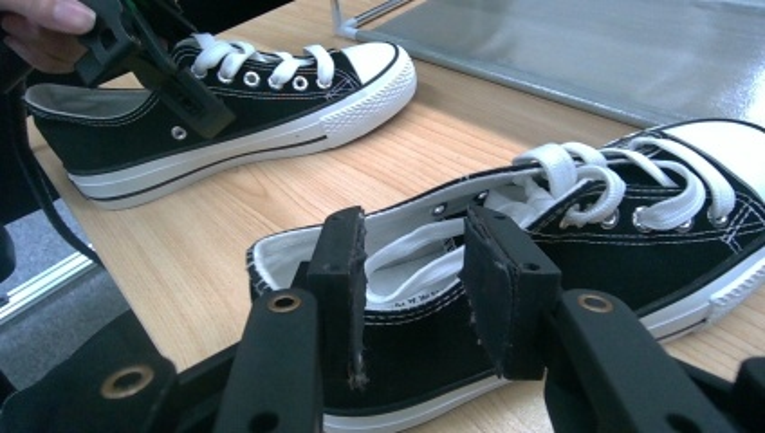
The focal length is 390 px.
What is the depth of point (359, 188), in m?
0.256
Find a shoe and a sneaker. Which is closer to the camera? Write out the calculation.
Shoe: at (309, 101), depth ≈ 26.6 cm
Sneaker: at (641, 211), depth ≈ 14.7 cm
Depths: 14.7 < 26.6
Closer: sneaker
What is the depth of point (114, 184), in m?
0.259
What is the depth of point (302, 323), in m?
0.066
